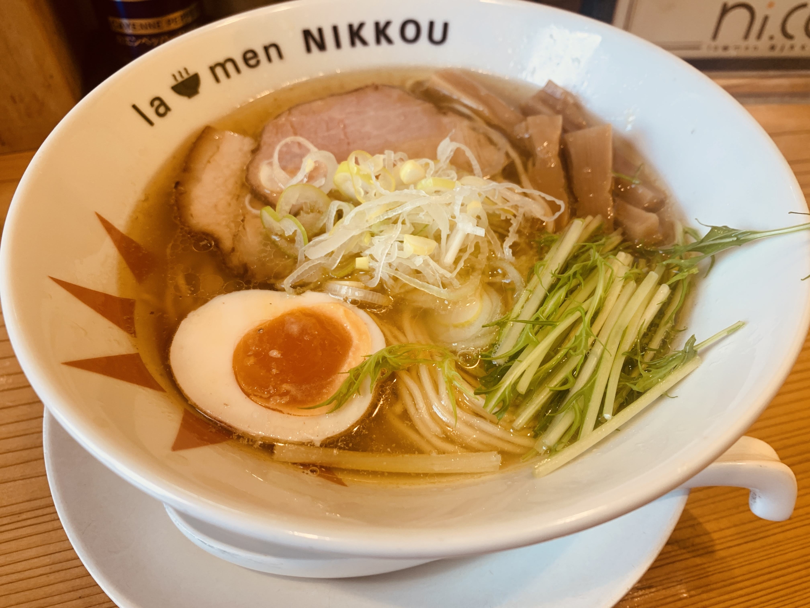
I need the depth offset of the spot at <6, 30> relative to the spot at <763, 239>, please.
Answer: about 6.3 cm
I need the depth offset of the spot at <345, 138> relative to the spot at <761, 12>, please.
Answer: about -3.2 cm
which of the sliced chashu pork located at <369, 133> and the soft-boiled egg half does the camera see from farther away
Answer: the sliced chashu pork
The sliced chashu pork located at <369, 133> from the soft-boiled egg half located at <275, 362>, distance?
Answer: about 9.2 cm
